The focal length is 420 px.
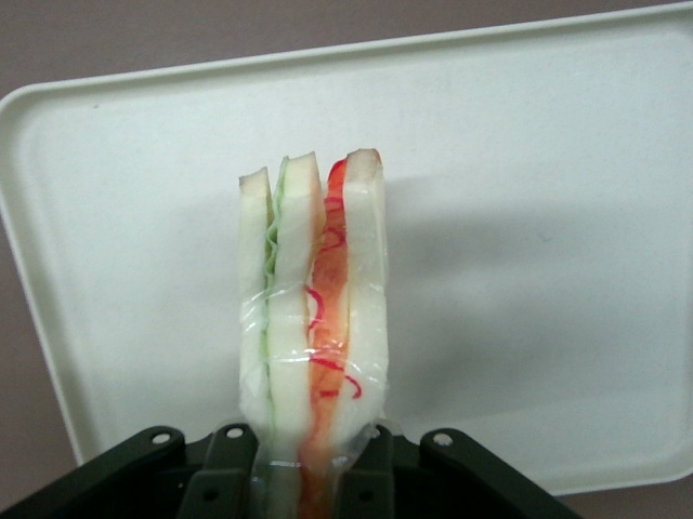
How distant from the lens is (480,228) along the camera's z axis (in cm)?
22.8

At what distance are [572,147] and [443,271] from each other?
0.094m

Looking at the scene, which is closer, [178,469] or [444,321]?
[178,469]

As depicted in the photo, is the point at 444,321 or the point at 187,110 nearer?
the point at 187,110

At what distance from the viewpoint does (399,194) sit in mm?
223

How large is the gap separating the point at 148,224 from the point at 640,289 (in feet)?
0.906

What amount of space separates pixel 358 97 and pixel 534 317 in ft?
0.510

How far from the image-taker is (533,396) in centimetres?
25.1

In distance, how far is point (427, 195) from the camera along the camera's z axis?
223 mm

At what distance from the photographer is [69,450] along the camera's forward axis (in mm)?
255

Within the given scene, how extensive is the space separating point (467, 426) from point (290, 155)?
190 mm

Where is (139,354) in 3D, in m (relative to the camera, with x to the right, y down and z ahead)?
(-0.121, 0.051, 0.240)

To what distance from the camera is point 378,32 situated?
0.676 feet

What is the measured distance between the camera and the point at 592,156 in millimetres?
221

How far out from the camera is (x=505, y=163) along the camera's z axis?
221 mm

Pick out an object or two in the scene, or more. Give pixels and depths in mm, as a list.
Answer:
- sandwich (312, 325): 110 mm
- tray (563, 215): 227 mm

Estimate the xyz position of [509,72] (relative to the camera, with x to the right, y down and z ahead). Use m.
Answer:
(0.081, -0.097, 0.211)
